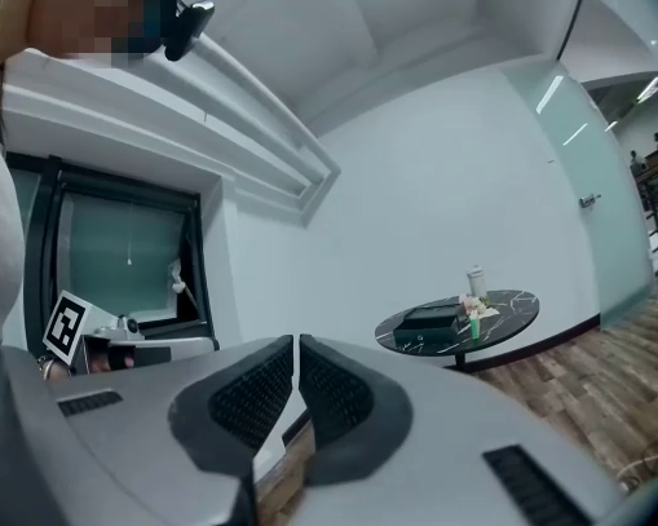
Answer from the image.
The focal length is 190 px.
Q: the dark box located at (427, 321) vs the bottle located at (476, 279), which is further away
Reply in plain English.
A: The bottle lies farther out.
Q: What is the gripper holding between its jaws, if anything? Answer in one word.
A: Nothing
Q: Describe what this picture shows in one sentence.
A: A wide-angle view from a gripper shows its closed black-tipped jaws in a white-walled room, with a window on the left, a dark marbled table holding a few items, and a frosted glass door on the right.
Q: Measure the bottle located at (476, 279) to the dark box located at (427, 321), straight line. Reply in plain English.
A: 40.4 cm
Q: Checking: how far is the spot at (283, 229) from my camera right now? Reply in plain English.
A: Close to 160.9 cm.
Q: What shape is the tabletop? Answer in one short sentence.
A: The tabletop is round.
